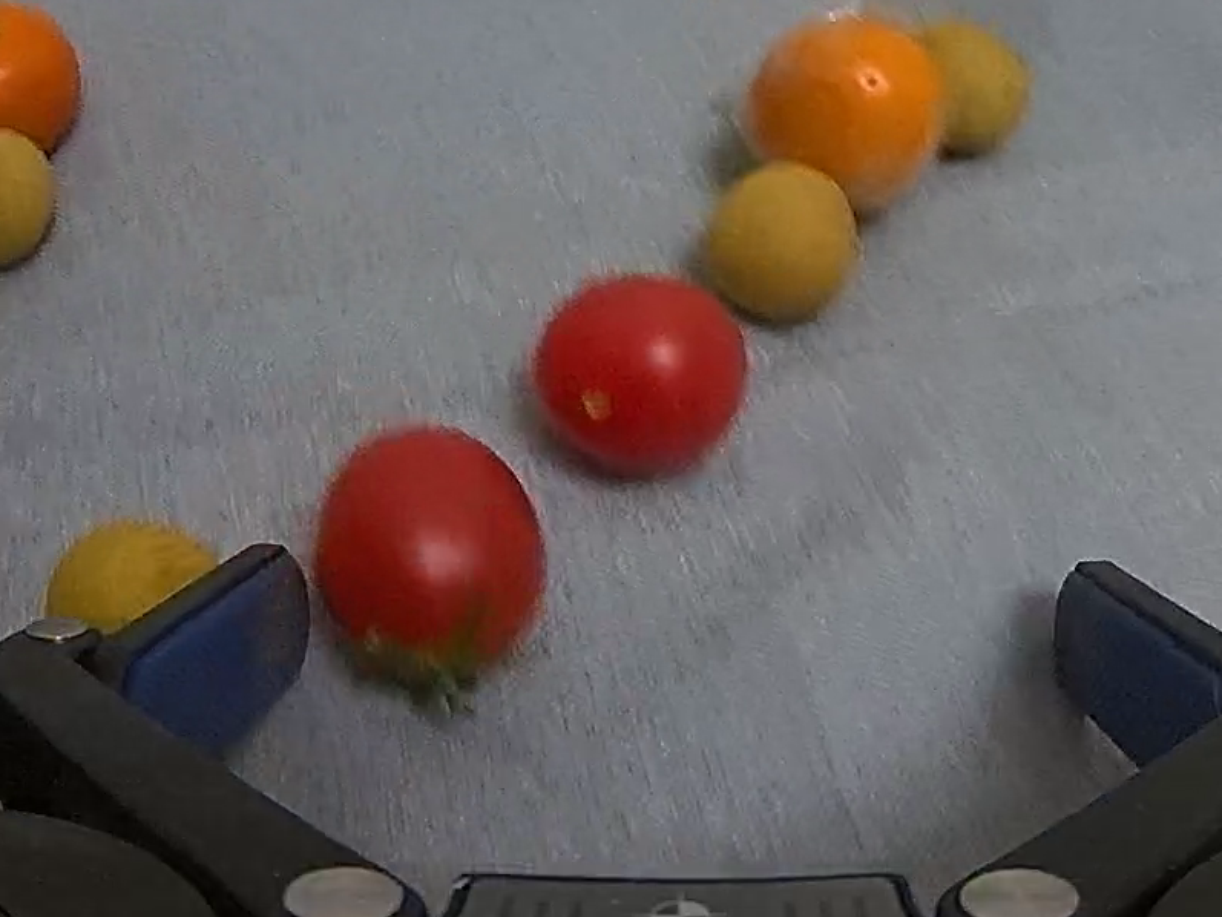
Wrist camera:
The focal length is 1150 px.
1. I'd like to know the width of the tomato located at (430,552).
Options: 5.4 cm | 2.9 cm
2.9 cm
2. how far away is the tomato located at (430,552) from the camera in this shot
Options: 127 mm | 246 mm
127 mm
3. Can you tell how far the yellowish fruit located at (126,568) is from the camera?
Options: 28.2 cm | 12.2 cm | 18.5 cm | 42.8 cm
12.2 cm
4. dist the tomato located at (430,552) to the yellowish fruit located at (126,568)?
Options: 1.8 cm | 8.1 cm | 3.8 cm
3.8 cm
